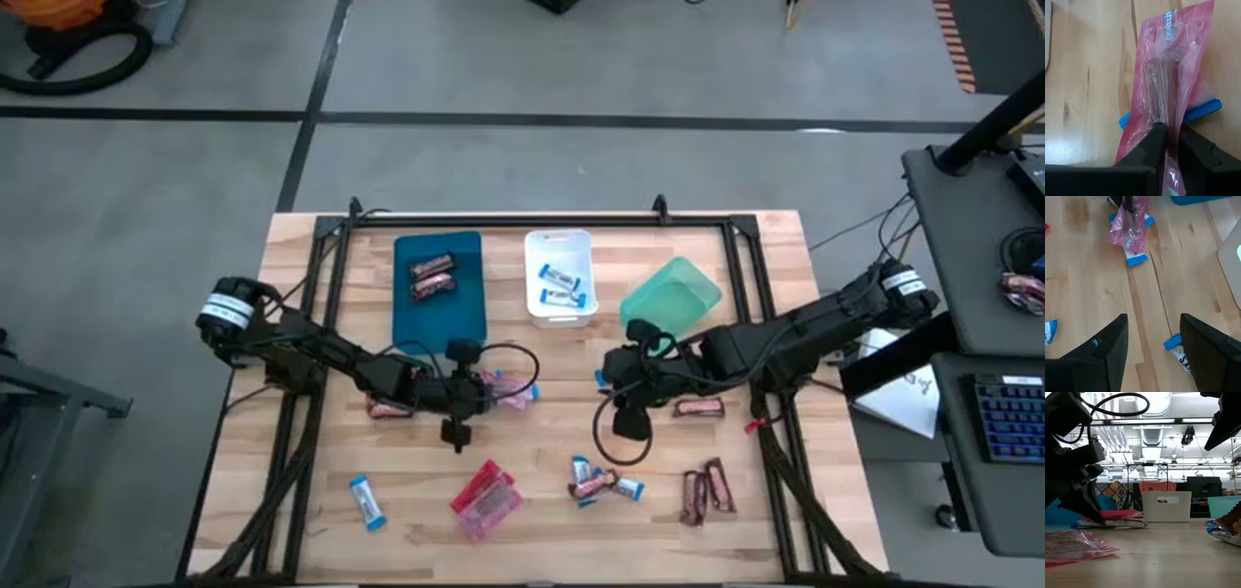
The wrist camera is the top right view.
The blue-and-white bar at [1202, 110] is located 1 in from the end effector's fingertips.
